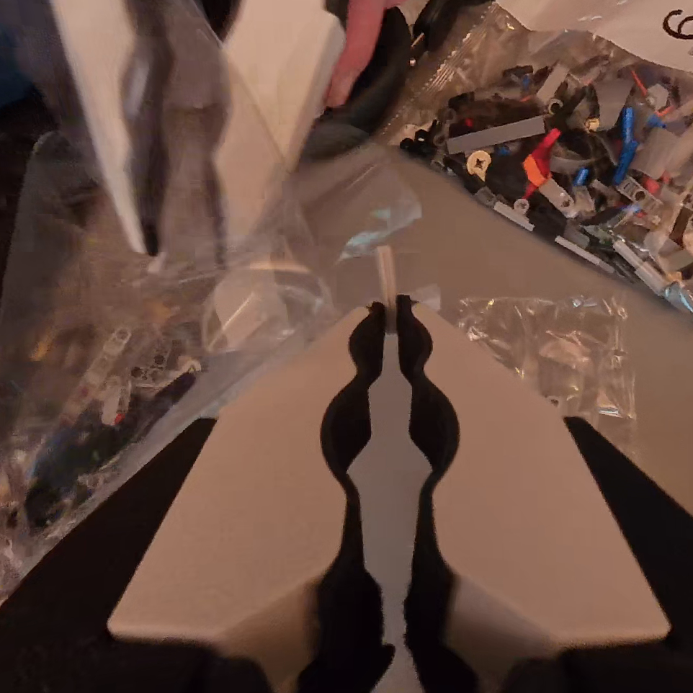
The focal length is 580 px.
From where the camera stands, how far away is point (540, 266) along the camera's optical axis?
27.9cm

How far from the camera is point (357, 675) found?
0.745 feet

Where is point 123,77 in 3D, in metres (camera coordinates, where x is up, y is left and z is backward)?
(0.062, 0.050, -0.141)

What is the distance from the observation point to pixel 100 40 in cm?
14.1

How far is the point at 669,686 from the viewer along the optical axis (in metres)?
0.06

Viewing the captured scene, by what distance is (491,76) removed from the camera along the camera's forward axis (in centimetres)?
31.1

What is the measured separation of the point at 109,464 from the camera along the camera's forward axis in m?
0.27

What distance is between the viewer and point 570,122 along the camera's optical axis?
0.28m

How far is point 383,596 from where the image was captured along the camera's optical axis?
0.775 feet

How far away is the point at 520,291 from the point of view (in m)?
0.28
